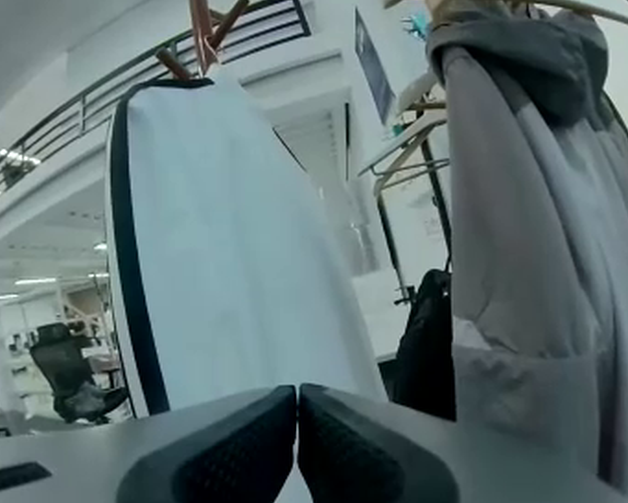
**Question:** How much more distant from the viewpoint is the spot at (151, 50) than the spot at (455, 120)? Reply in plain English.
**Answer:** By about 2177 millimeters.

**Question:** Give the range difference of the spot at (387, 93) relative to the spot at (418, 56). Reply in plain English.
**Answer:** The spot at (387, 93) sits 227 millimeters further back.

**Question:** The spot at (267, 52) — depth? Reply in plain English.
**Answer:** About 1936 millimeters from the camera.

